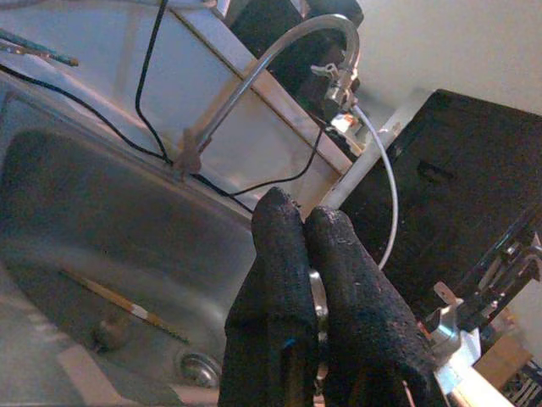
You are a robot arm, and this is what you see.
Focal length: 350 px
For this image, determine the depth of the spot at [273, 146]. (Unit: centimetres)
70.5 cm
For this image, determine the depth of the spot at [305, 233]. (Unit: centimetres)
9.1 cm
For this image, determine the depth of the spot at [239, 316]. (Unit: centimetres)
6.7 cm
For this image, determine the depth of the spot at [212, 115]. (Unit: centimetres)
59.4 cm
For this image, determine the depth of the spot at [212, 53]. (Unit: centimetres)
54.1 cm
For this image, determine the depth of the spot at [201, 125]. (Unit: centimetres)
59.4 cm
